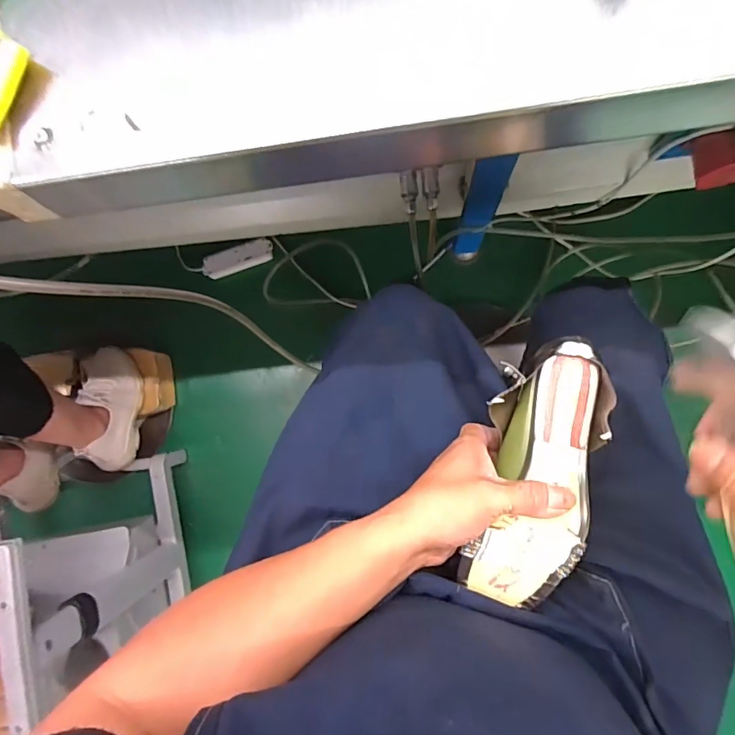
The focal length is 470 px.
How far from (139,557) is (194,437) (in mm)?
258

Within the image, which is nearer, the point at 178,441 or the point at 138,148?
the point at 138,148

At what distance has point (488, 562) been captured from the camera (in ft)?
1.195

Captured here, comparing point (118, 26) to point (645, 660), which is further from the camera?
point (645, 660)

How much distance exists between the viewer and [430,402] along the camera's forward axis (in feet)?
1.565

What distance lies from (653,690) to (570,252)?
2.585 ft

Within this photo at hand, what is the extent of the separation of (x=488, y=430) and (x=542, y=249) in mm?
676

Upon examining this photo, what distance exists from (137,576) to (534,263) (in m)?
0.968

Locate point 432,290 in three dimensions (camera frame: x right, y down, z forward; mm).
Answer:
(134, -159, 970)

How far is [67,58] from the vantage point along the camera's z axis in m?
0.297

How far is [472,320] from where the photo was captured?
1.012 metres

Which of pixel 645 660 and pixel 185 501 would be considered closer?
pixel 645 660

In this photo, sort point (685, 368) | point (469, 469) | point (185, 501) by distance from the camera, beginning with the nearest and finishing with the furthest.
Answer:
point (685, 368)
point (469, 469)
point (185, 501)

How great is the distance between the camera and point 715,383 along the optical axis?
0.857ft

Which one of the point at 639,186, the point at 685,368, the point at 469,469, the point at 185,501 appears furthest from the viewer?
the point at 185,501

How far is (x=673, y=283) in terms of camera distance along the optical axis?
0.801 meters

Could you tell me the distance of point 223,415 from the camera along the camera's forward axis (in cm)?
102.8

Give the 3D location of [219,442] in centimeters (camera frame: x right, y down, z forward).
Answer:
(-32.0, 16.2, 101.6)

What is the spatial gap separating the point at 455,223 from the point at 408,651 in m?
0.664

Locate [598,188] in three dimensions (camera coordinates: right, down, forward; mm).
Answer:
(362, -281, 736)

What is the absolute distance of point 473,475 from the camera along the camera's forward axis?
346 mm

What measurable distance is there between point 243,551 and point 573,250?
2.791 feet

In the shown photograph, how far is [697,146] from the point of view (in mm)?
590
